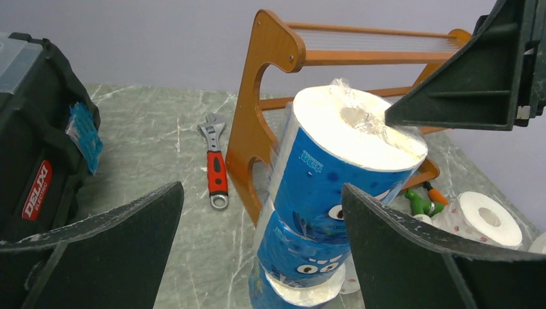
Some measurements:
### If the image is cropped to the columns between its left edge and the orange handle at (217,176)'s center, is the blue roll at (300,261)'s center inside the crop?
No

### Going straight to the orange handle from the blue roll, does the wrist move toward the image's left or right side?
Left

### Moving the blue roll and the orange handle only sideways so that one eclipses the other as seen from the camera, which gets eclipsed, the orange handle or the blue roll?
The orange handle

